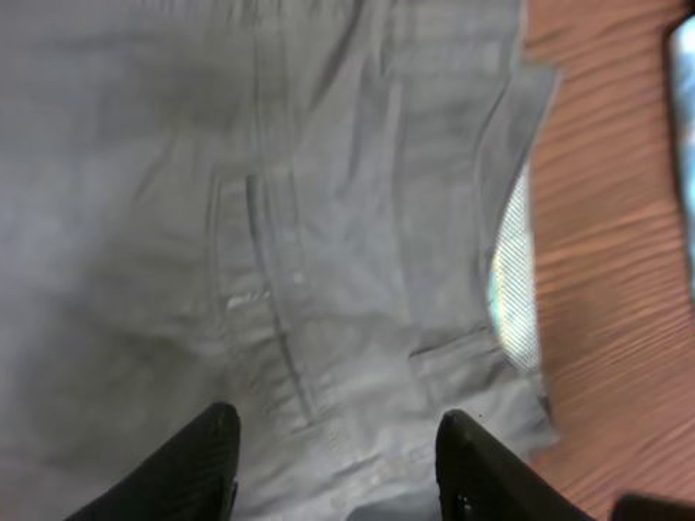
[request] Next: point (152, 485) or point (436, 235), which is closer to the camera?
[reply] Point (152, 485)
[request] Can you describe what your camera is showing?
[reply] A grey piece of clothing with visible seams lies over a pale mesh-like item on a brown wood-grain surface, with two black gripper fingers at the bottom and part of a light blue object at the right edge.
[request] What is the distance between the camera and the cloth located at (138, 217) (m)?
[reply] About 0.208 metres
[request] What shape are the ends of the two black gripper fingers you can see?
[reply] The ends of the two black fingers are blunt and rounded.
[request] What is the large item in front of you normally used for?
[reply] It looks like a garment, such as shorts or trousers, which is normally worn on the lower body.
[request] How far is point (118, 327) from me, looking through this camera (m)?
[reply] About 0.212 metres
